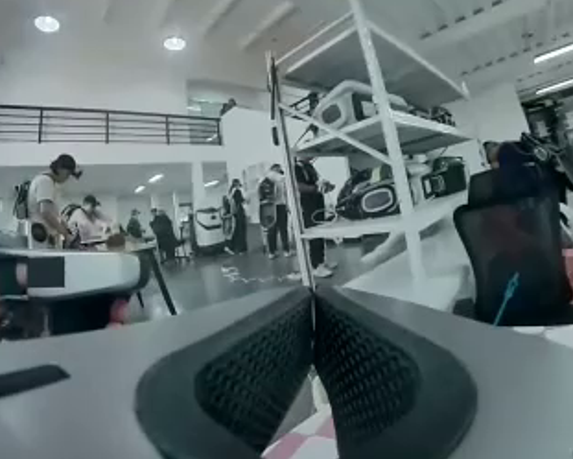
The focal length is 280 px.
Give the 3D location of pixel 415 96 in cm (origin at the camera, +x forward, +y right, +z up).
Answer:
(192.1, 105.7, 104.1)

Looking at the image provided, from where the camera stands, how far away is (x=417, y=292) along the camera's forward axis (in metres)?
0.979

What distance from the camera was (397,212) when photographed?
4.103 ft

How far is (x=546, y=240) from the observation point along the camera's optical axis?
983 millimetres

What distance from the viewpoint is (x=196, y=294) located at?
379.6 centimetres

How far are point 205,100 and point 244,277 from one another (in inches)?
190.04

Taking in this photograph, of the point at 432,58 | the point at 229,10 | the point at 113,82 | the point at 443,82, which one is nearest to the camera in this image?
the point at 443,82

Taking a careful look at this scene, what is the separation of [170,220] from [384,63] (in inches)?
224.76

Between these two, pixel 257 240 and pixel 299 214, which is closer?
pixel 299 214

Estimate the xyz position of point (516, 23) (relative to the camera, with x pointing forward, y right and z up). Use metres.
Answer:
(2.166, 2.982, 2.452)

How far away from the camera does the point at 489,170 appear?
1132 mm

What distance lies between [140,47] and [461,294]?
716.7 centimetres

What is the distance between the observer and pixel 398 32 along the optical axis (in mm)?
2533

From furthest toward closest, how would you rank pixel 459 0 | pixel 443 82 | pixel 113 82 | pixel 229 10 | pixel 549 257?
pixel 113 82 > pixel 229 10 > pixel 459 0 > pixel 443 82 > pixel 549 257

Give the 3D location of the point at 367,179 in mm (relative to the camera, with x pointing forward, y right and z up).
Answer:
(1316, 399, 235)

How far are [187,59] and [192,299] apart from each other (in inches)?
222.75

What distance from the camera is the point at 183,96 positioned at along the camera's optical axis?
6111 millimetres

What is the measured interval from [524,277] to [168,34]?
699.8cm

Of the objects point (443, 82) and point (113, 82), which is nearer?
point (443, 82)

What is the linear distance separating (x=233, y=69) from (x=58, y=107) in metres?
4.451

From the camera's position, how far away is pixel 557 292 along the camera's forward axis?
0.953m

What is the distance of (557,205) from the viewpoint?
3.117 feet
